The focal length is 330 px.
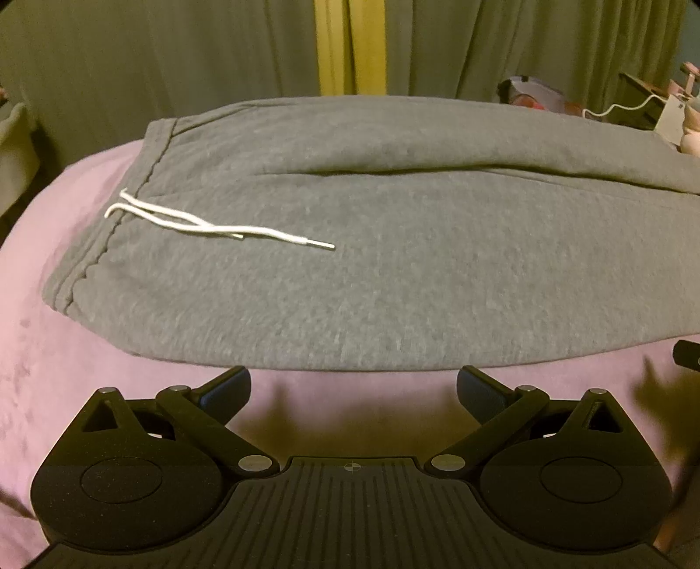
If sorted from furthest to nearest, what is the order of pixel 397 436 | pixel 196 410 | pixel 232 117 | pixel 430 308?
pixel 232 117
pixel 430 308
pixel 397 436
pixel 196 410

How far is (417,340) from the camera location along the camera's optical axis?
19.2cm

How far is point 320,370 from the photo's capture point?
187 millimetres

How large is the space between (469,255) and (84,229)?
397mm

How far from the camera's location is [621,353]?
0.170 m

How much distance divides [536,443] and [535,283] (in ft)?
0.567

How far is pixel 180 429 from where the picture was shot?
70 mm

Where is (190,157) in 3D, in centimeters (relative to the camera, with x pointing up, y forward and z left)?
(15.4, 33.5, 19.1)

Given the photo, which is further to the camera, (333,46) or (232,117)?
(333,46)

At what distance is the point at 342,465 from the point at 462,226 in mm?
212

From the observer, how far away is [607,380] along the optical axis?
162 mm

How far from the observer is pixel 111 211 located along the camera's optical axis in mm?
291

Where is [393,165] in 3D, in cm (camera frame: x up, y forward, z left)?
(11.0, 28.1, -3.9)

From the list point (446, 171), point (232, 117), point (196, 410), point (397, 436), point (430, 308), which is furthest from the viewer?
point (232, 117)

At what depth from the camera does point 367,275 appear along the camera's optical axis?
0.221 metres

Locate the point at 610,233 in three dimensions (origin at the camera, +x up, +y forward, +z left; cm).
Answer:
(4.9, 22.6, -23.7)

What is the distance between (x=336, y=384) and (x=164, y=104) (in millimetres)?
1152

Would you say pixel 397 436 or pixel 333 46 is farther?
pixel 333 46

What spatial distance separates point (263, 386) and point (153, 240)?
7.02 inches

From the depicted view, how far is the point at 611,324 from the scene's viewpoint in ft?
0.598

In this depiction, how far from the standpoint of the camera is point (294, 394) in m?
0.180

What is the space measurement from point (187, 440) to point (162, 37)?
1.163m

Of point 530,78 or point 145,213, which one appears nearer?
point 145,213
